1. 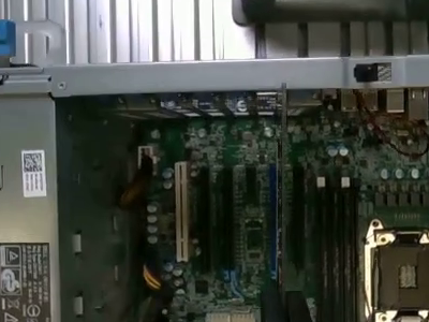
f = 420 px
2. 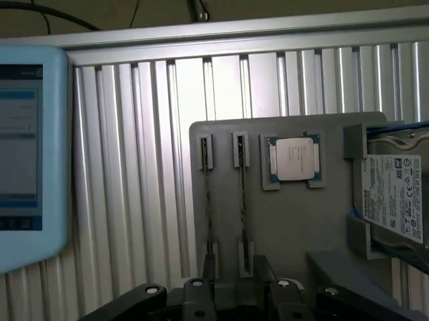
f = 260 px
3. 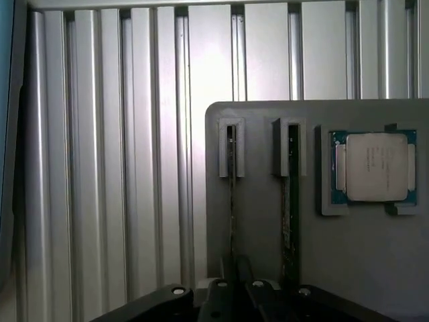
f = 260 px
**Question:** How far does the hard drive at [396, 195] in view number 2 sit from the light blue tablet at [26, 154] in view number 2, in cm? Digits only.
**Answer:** 33.4

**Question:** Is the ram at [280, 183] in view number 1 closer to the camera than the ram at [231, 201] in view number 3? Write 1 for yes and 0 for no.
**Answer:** 0

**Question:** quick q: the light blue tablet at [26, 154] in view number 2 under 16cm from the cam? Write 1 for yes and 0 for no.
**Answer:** 0

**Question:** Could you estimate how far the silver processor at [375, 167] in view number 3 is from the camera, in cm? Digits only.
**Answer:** 16.1

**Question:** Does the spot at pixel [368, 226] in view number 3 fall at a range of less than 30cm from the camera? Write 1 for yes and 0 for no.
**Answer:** 1

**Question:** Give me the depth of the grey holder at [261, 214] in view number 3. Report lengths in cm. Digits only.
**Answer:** 17.7

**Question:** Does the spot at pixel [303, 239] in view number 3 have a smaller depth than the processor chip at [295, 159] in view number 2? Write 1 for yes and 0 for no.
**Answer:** 1

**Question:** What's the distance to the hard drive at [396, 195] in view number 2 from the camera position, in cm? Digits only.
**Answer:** 20.4

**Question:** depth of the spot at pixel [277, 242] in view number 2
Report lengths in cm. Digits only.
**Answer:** 28.0

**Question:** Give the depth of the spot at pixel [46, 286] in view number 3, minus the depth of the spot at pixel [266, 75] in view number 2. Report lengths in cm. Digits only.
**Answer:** -9.5

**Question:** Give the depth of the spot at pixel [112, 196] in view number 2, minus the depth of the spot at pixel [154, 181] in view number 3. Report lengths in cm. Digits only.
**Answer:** 10.4

